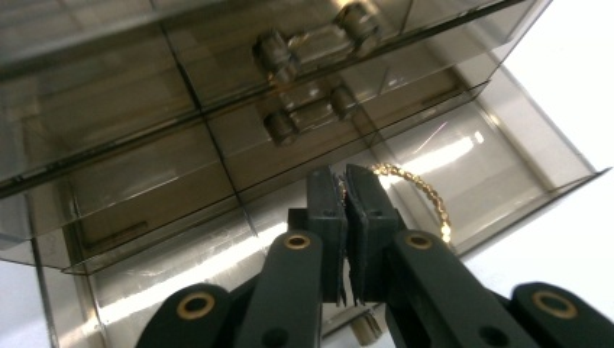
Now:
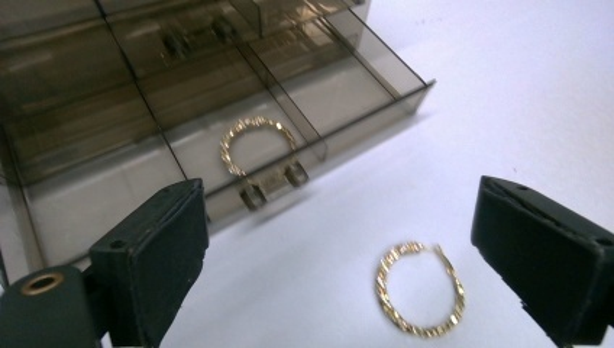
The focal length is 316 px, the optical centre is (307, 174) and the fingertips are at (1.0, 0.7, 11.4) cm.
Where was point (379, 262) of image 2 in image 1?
out of view
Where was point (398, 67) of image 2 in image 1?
[548, 135]
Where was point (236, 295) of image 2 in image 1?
out of view
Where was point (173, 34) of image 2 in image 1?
[277, 112]
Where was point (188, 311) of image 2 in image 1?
out of view
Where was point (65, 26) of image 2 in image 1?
[156, 125]
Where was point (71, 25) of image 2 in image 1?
[162, 122]
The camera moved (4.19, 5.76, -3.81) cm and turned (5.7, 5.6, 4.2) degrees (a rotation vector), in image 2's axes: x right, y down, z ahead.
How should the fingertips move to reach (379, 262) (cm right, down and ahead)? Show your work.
In image 1: out of view, so can't triangulate
Depth ~ 16.2 cm
Right of the camera = (x - centre x) * depth / focal length = (379 - 307) * 16.2 / 316 = 3.7 cm
Down from the camera = (y - centre y) * depth / focal length = (262 - 174) * 16.2 / 316 = 4.5 cm
From the fingertips = (right, down, depth) - fingertips = (3.7, 4.5, 16.2) - (1.0, 0.7, 11.4) = (2.7, 3.8, 4.8) cm
Would closing now pinch that exact spot? no
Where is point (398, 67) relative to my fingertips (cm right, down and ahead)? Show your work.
In image 1: (548, 135)
Lens distortion: small
Corrected for the turn = (548, 135) rotated by (-5.7, -5.6, -4.2) degrees = (498, 153)
Disparity in x = 498 - 398 = 100 px
Pixels from centre = 498 - 307 = 191 px
Depth = (focal length * move right - pixels from centre * move ahead) / disparity = (316 * 4.19 - 191 * (-3.81)) / 100 = (1324.04 - (-727.71)) / 100 = 2051.75 / 100 = 20.5 cm
Right of the camera = (x - centre x) * depth / focal length = (398 - 307) * 20.5 / 316 = 5.9 cm
Down from the camera = (y - centre y) * depth / focal length = (67 - 174) * 20.5 / 316 = -6.9 cm
From the fingertips = (right, down, depth) - fingertips = (5.9, -6.9, 20.5) - (1.0, 0.7, 11.4) = (4.9, -7.6, 9.1) cm
Would closing now pinch that exact spot? no
